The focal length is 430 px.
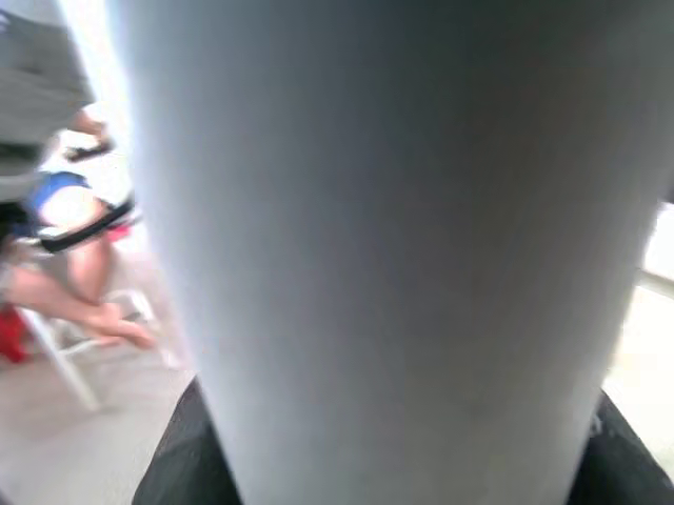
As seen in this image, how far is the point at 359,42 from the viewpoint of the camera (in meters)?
0.043

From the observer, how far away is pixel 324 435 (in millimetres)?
59

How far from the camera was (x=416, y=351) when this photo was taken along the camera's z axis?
0.167 feet

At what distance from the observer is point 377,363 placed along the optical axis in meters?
0.052

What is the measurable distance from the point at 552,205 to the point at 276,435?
47 millimetres

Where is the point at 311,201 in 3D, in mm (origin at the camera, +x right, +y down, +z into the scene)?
(-3, -5, 47)

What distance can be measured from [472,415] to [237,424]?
3.4cm

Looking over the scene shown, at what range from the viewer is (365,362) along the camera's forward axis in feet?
0.172

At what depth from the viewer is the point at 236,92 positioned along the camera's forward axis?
0.047 meters

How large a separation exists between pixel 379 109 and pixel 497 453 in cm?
5.0

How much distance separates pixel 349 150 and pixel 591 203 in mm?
27

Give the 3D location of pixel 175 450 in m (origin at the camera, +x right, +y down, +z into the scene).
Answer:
(-0.023, 0.029, 0.061)

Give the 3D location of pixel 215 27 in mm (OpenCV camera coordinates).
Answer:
(-13, -23, 46)

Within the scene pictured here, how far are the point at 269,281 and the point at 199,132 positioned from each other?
0.063 ft

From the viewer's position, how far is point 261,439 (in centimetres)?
6.2

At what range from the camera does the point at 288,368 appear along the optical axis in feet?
0.183

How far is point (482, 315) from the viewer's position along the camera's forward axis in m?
0.049

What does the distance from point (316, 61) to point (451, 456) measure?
0.055m
